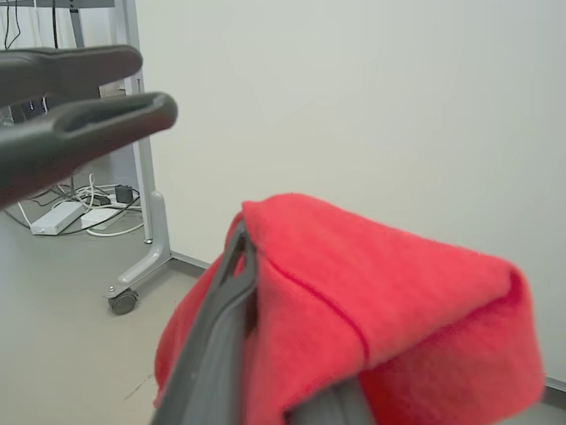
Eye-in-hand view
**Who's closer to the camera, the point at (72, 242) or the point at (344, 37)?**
point at (344, 37)

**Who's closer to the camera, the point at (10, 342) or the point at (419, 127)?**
point at (419, 127)

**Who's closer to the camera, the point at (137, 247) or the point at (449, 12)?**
point at (449, 12)

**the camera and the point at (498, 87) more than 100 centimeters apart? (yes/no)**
No

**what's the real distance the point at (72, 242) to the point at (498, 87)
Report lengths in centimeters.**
118.9

